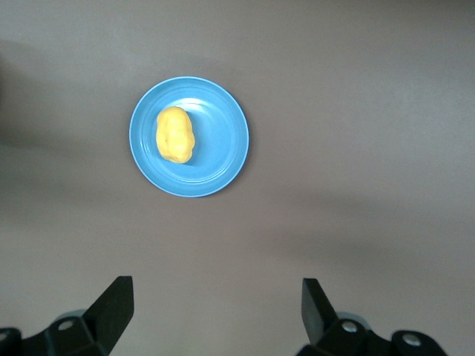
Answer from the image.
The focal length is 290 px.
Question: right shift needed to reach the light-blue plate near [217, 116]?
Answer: No.

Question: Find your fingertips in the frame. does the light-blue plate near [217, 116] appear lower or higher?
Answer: Higher.

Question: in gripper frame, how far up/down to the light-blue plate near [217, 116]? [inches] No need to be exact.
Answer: 5 in up.

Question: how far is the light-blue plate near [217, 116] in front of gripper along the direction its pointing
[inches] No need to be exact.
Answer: 13 in.

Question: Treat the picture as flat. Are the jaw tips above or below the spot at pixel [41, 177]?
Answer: Below.

